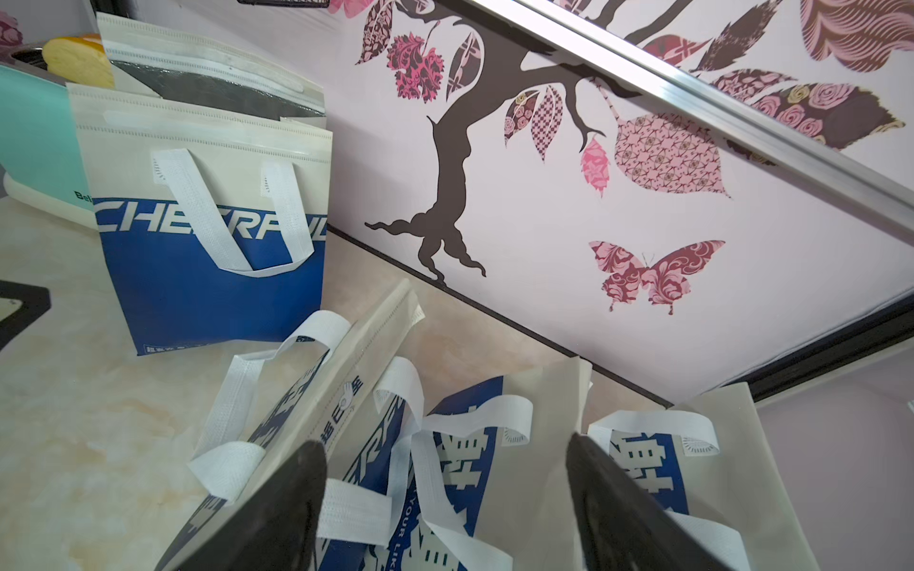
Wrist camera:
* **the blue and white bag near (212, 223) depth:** 30 centimeters
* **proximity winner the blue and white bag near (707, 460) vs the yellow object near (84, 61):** the blue and white bag
